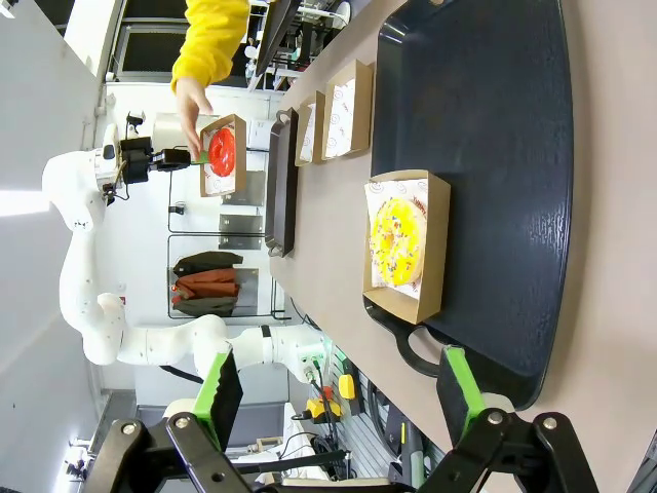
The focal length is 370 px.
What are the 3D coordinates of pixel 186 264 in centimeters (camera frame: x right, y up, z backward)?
(-164.5, -10.6, -407.3)

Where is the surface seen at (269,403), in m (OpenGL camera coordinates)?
(-0.765, -1.886, -4.466)

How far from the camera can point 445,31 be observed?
338 mm

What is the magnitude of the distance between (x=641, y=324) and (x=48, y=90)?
375.1 cm

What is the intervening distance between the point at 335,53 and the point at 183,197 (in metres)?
3.932

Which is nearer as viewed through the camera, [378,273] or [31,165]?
[378,273]

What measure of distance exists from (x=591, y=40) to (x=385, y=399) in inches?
29.05

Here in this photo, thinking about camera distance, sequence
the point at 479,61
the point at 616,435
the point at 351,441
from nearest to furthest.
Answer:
1. the point at 616,435
2. the point at 479,61
3. the point at 351,441

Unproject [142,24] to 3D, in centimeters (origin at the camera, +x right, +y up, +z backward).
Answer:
(-247.8, 305.8, -381.8)

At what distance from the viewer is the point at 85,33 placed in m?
3.202

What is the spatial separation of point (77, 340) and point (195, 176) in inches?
92.29

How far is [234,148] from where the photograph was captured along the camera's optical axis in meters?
0.623

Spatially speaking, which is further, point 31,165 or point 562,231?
point 31,165

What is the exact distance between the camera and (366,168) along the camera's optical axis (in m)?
0.539

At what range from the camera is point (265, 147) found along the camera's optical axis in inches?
175.07

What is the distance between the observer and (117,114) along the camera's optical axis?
3.815 m

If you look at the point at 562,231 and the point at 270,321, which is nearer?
the point at 562,231

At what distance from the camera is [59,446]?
7.954ft

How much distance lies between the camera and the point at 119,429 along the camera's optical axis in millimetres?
84

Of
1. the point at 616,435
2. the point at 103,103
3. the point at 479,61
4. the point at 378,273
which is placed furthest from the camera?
the point at 103,103

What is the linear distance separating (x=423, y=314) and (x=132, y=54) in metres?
5.111

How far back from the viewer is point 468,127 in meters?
0.316

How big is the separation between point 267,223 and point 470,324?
925mm
